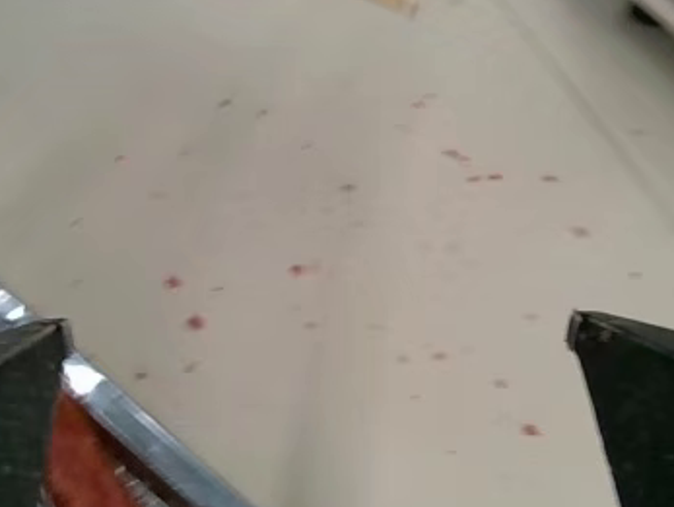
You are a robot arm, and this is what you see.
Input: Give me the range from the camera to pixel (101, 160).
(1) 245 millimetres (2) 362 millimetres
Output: 1
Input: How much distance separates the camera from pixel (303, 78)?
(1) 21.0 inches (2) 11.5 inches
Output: 2
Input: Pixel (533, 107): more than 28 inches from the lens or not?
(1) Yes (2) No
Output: 2
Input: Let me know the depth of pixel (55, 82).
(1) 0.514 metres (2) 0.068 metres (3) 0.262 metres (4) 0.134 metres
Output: 3
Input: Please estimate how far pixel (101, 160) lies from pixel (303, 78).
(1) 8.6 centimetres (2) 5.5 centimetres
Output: 1
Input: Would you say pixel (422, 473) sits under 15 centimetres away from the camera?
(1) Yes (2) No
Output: 2
